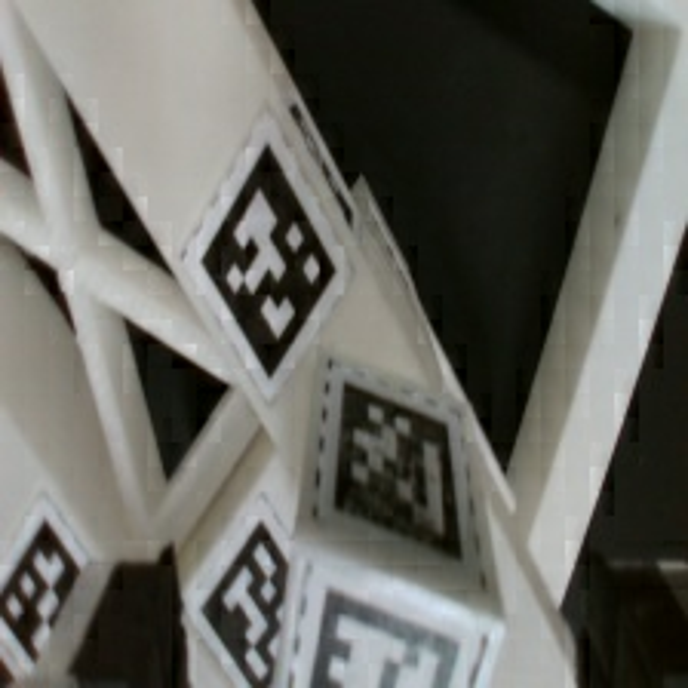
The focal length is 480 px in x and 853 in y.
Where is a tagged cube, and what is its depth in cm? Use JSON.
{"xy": [391, 582], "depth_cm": 6.8}
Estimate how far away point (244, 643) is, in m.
0.118
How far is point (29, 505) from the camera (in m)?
0.113
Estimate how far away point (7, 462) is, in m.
0.111
